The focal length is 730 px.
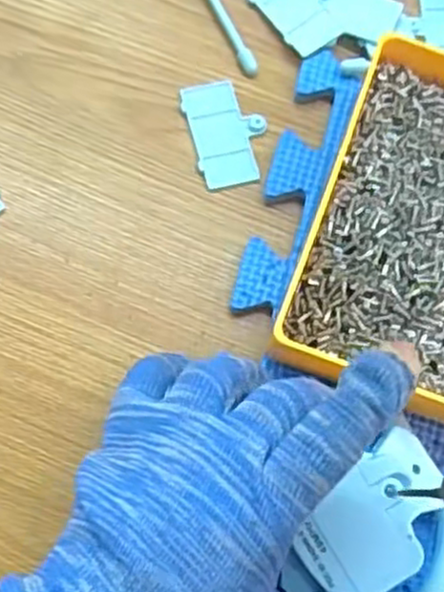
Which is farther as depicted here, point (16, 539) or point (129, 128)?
point (129, 128)

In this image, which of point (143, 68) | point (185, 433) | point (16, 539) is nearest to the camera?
point (185, 433)

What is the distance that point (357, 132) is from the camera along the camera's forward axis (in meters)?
0.326

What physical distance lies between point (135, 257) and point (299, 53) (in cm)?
13.1

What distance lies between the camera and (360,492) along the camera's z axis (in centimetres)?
27.4

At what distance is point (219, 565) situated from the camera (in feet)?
0.707

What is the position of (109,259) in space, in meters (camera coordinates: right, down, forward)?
(-0.051, -0.016, 0.333)

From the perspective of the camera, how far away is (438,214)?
0.311 metres

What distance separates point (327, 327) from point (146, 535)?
0.396ft

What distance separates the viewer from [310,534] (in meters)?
0.267

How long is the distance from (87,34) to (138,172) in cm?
7.7

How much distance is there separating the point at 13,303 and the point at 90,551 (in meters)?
0.130

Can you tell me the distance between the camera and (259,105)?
1.198ft

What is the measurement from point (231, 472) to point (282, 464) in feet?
0.054

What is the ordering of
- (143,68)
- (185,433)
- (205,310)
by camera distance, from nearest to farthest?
(185,433)
(205,310)
(143,68)

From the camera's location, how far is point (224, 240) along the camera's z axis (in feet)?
1.120

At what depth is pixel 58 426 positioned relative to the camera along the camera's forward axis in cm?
30.6

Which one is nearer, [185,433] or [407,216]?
[185,433]

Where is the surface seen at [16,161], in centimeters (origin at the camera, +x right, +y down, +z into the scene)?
(-9.6, -6.2, 34.3)

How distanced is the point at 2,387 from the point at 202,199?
4.96 inches

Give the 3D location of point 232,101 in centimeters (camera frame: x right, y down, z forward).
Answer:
(0.4, -9.2, 36.4)

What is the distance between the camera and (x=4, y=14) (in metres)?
0.369
